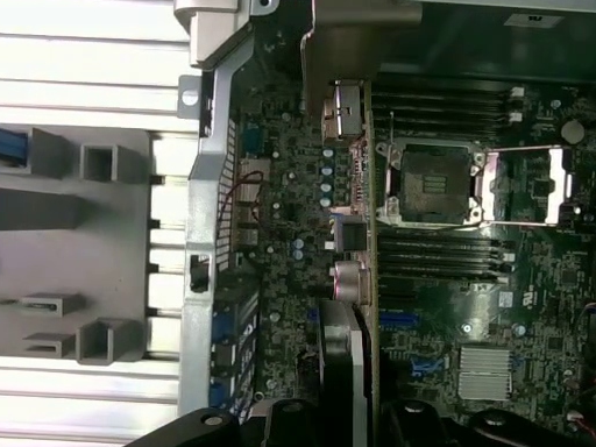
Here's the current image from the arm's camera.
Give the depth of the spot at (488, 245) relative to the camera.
About 37.9 centimetres.
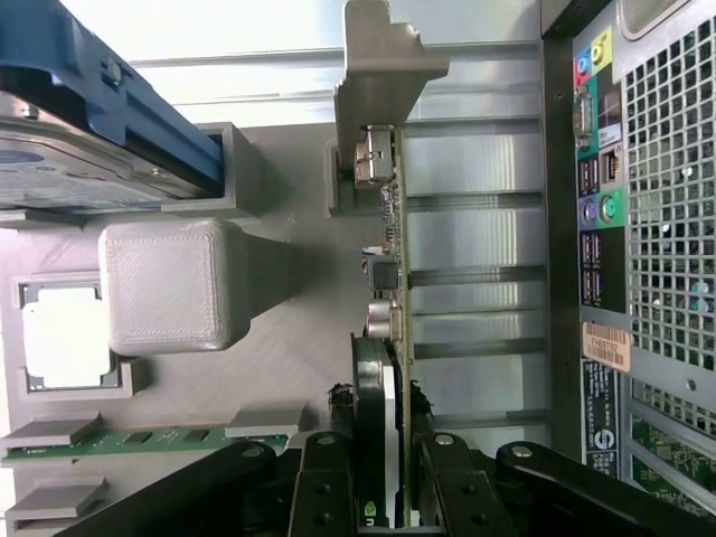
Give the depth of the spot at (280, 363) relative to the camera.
About 23.5 centimetres.
